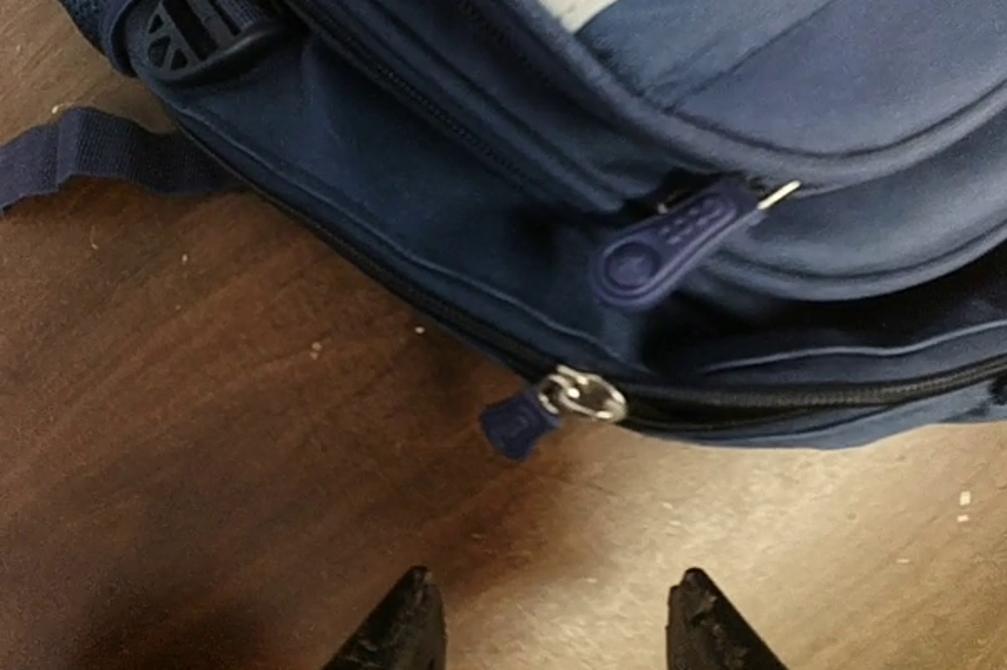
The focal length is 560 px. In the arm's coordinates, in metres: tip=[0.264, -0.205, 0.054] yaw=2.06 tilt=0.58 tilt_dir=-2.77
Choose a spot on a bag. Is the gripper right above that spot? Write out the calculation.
Bag: pixel (711, 154)
Spot straight below the gripper: (542, 534)
Gap right in the picture ≈ 0.019 m
Gap up in the picture ≈ 0.070 m
Picture right, in the arm's axes = (cos(yaw), sin(yaw)) = (cos(2.06), sin(2.06)) = (-0.470, 0.883)
Picture up, in the arm's axes = (-sin(yaw), cos(yaw)) = (-0.883, -0.470)
Move = gap right * picture right + gap up * picture up = 0.019 * (-0.470, 0.883) + 0.070 * (-0.883, -0.470) = (-0.071, -0.016) m
New position = tip + move = (0.264, -0.205) + (-0.071, -0.016) = (0.193, -0.221) m
Distance to move = sqrt((-0.071)^2 + (-0.016)^2) = 0.073 m
Lined up (within 0.02 m)? 0.073 >= 0.02, so no
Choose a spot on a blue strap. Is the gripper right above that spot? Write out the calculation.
Blue strap: pixel (91, 142)
Spot straight below the gripper: (542, 534)
Gap right in the picture ≈ -0.129 m
Gap up in the picture ≈ 0.100 m
Picture right, in the arm's axes = (cos(yaw), sin(yaw)) = (cos(2.06), sin(2.06)) = (-0.470, 0.883)
Picture up, in the arm's axes = (-sin(yaw), cos(yaw)) = (-0.883, -0.470)
Move = gap right * picture right + gap up * picture up = -0.129 * (-0.470, 0.883) + 0.100 * (-0.883, -0.470) = (-0.028, -0.161) m
New position = tip + move = (0.264, -0.205) + (-0.028, -0.161) = (0.236, -0.366) m
Distance to move = sqrt((-0.028)^2 + (-0.161)^2) = 0.163 m
Lined up (within 0.02 m)? 0.163 >= 0.02, so no
